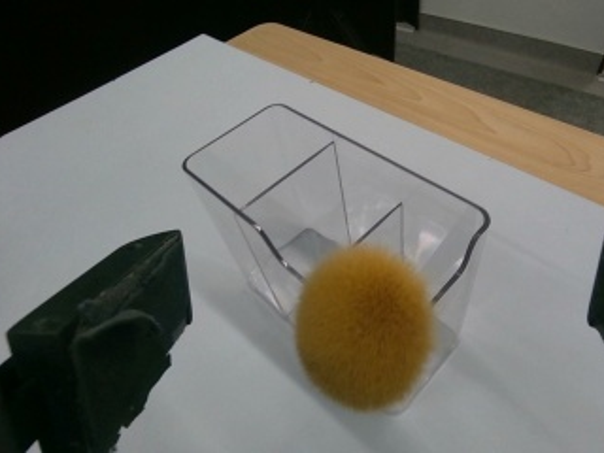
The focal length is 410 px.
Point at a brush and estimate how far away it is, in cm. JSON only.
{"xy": [365, 312], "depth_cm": 7.3}
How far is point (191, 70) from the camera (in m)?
0.452
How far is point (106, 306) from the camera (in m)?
0.063
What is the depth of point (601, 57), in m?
1.481
